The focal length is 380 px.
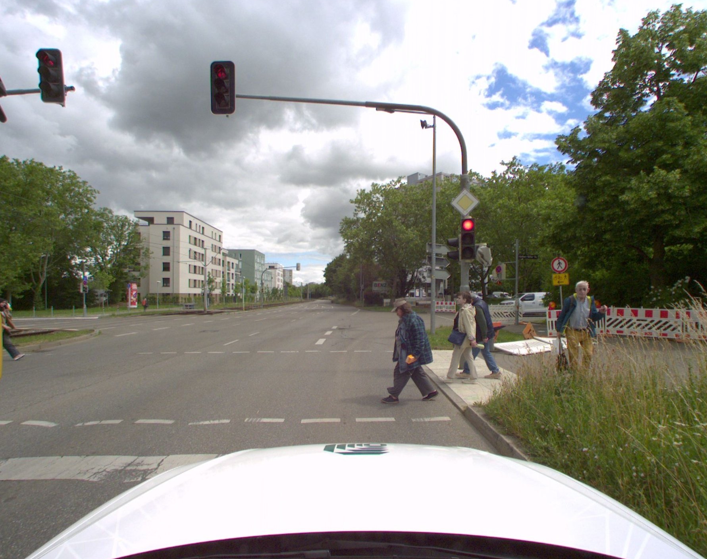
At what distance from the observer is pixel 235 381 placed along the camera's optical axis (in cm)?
704

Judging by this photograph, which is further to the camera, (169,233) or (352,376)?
(169,233)

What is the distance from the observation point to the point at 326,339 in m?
13.7

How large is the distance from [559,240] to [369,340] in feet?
30.5

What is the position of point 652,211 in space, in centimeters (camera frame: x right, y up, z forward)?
(960, 213, 1264)

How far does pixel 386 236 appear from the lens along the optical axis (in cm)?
4219

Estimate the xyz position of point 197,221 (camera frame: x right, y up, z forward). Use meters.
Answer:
(-32.69, 11.67, 80.29)

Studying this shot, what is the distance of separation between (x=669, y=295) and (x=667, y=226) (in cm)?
242

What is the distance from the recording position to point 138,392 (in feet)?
21.0

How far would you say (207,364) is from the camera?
8938 mm

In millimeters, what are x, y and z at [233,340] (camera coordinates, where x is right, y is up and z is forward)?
(-4392, -2213, 13895)

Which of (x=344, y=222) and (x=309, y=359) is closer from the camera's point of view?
(x=309, y=359)

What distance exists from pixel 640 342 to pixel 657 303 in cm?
1321

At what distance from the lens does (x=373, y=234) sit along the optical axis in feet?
144

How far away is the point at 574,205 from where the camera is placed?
53.8 feet

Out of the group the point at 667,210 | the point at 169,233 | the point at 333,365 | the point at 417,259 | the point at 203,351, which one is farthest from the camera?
the point at 169,233

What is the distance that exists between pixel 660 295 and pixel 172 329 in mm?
21459

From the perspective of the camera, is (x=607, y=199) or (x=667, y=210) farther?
(x=607, y=199)

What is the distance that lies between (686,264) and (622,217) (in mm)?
3738

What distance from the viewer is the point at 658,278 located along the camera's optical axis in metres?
15.3

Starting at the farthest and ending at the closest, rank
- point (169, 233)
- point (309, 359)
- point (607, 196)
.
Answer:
point (169, 233) > point (607, 196) > point (309, 359)

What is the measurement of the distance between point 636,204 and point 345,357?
10550mm

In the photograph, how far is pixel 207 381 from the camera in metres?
7.18
